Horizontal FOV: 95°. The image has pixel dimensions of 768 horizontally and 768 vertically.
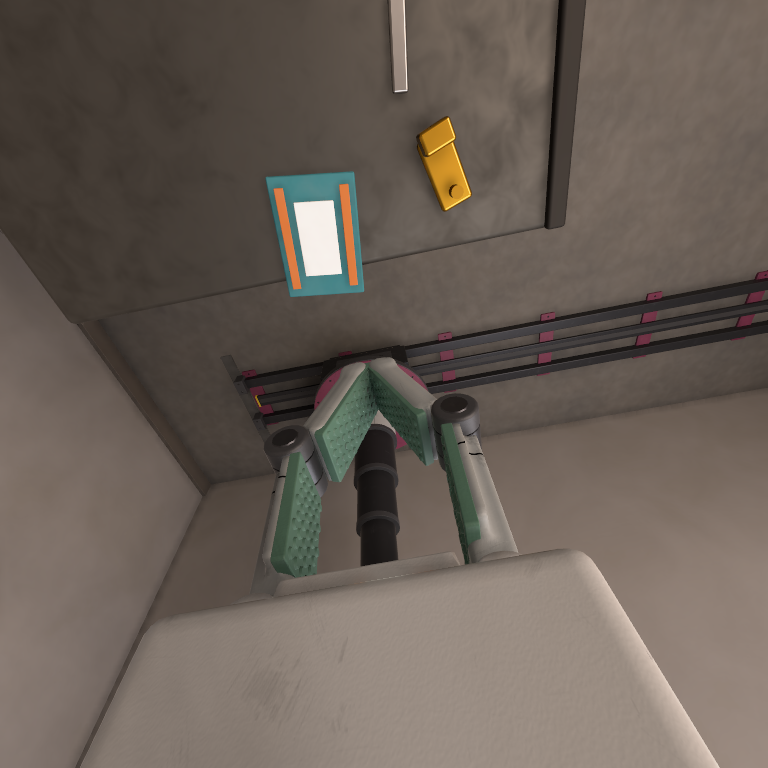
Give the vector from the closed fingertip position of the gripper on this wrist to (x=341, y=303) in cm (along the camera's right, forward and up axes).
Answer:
(-16.9, 126.4, 33.3)

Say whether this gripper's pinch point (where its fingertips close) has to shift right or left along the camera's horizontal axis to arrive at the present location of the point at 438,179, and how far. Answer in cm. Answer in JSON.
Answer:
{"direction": "right", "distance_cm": 8.5}

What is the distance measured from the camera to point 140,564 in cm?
141.6

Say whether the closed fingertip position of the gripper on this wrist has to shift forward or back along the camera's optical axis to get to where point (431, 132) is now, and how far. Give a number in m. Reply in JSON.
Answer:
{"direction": "forward", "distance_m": 0.291}

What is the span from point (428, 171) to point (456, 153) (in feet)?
0.145

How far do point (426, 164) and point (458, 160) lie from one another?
0.151 ft

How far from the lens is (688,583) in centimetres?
114.9

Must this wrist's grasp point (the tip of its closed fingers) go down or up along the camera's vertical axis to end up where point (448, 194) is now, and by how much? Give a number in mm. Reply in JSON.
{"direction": "up", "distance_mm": 287}

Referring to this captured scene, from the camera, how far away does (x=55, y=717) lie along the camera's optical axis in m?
1.025

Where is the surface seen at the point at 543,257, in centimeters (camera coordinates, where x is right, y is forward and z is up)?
(62.6, 136.4, 49.7)

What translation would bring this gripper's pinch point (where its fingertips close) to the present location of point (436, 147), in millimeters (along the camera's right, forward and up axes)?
(74, 301, 316)

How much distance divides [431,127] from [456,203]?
0.359 feet

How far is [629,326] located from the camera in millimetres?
1524

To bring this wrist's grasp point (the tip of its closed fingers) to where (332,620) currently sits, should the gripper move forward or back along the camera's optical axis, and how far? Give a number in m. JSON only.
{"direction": "back", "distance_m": 0.105}

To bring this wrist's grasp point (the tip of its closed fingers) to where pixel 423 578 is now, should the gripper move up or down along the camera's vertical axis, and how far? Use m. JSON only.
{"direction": "down", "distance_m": 0.028}

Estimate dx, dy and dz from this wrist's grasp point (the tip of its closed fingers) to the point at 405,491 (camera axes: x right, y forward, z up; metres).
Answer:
(0.108, 1.510, -0.513)

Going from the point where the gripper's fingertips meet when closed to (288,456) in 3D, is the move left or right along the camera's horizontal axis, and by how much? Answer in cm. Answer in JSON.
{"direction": "left", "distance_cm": 2.6}

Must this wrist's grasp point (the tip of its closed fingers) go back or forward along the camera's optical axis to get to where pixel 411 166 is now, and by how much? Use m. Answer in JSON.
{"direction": "forward", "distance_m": 0.352}

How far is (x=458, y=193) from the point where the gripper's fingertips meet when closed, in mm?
451

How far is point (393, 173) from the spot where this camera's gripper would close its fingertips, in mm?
475
